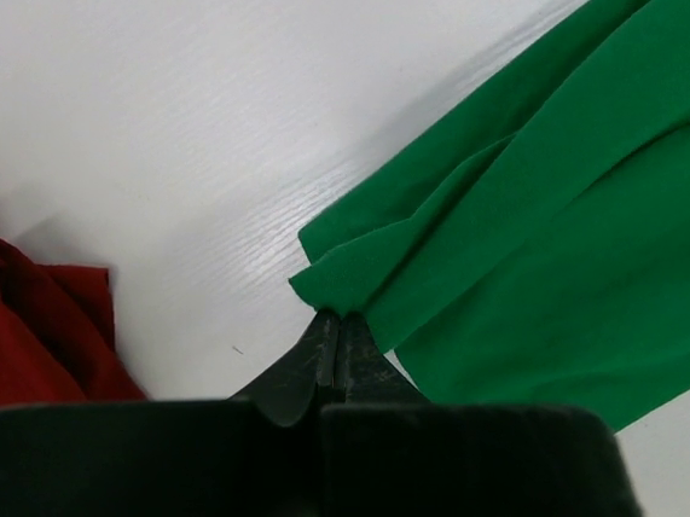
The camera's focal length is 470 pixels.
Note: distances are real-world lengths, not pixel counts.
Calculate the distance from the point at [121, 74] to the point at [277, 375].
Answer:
Looks like 20.0cm.
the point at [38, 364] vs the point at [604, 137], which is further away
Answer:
Farther: the point at [38, 364]
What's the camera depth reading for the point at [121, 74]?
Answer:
It's 22.9cm away.
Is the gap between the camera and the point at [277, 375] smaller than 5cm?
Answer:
No
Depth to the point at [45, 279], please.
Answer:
The camera is 22.9cm from the point at [45, 279].
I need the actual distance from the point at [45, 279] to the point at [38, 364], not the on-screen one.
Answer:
Approximately 4.2cm.
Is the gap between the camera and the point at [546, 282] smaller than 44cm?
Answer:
Yes
